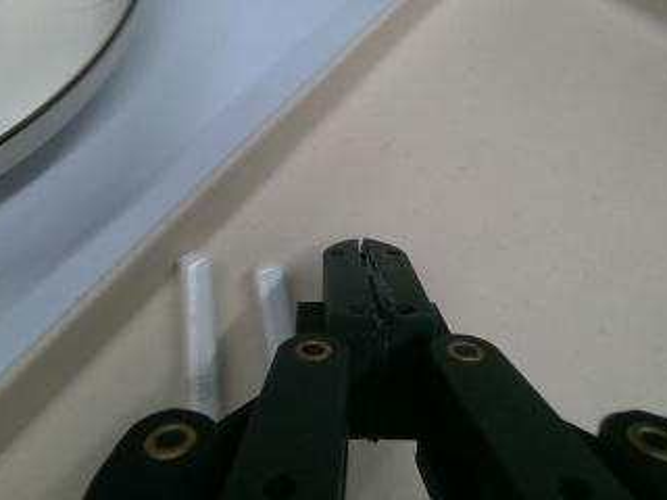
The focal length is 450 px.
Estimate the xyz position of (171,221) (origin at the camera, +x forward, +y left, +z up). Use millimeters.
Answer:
(110, 40, 7)

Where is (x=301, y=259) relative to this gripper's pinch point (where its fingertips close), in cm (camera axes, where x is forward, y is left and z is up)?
(0.8, 1.5, 0.5)

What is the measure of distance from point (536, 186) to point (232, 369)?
105 millimetres

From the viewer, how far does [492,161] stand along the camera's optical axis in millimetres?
143

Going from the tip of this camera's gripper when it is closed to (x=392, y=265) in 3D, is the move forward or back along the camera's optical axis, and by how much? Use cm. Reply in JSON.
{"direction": "back", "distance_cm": 2.3}

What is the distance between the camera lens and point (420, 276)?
0.124 metres

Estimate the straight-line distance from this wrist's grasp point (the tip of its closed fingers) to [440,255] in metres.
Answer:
0.028

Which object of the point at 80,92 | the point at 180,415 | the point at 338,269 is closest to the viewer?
the point at 180,415

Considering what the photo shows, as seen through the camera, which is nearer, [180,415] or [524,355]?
[180,415]

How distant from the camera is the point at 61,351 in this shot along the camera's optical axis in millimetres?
98

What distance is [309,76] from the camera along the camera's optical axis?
0.495 ft

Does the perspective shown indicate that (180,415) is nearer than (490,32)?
Yes

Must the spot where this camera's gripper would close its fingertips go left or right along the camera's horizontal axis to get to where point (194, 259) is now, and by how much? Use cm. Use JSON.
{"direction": "left", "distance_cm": 4.2}

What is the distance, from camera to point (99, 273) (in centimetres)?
11.5

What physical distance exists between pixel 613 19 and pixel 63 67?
7.68 inches

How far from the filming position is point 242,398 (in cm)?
10.6

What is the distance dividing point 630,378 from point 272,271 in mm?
99

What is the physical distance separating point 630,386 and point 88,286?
0.144m

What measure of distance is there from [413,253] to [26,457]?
10.4 centimetres

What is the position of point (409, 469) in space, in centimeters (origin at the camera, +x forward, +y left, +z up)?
(10.2, -1.7, -4.9)

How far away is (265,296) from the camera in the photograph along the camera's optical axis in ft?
0.382

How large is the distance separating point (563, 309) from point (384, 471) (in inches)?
2.63

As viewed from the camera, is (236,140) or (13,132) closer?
(13,132)

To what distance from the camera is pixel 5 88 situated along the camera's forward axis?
12.0 cm

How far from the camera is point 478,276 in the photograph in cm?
12.7

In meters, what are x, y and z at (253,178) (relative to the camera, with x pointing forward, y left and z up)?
(0.125, 0.022, 0.020)

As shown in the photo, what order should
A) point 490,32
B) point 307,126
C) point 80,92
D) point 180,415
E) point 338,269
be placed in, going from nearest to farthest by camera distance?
point 180,415 → point 338,269 → point 80,92 → point 307,126 → point 490,32
